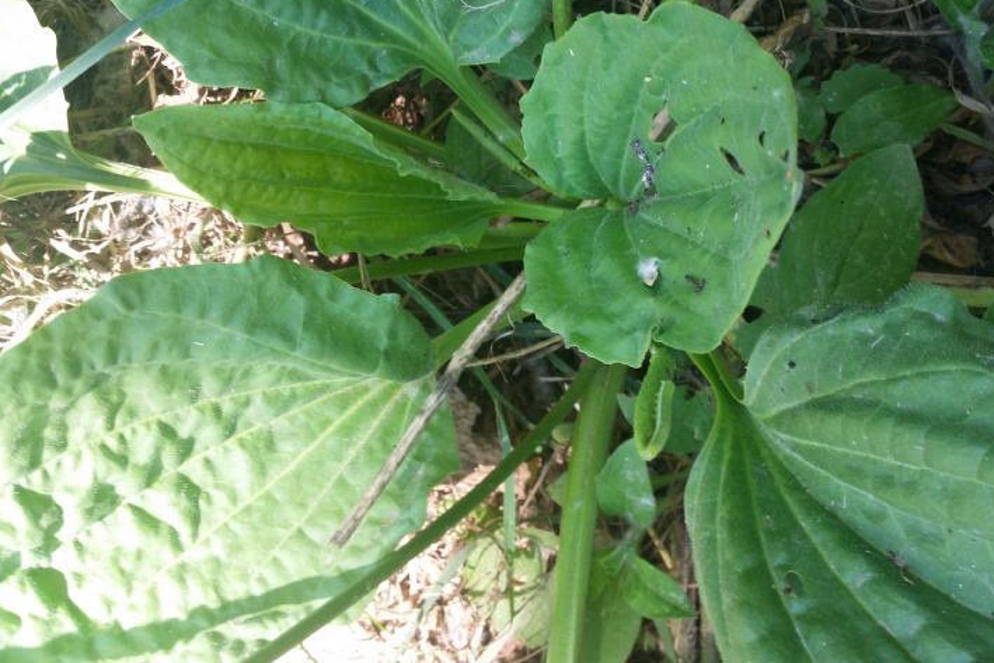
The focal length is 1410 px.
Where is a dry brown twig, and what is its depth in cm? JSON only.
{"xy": [428, 409], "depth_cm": 34.6}
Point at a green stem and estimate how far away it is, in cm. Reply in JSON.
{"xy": [82, 174], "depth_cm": 38.0}
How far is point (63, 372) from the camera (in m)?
0.326
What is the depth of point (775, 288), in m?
0.366
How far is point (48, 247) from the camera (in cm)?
43.0
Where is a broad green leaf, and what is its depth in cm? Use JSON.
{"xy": [317, 178], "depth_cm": 34.0}
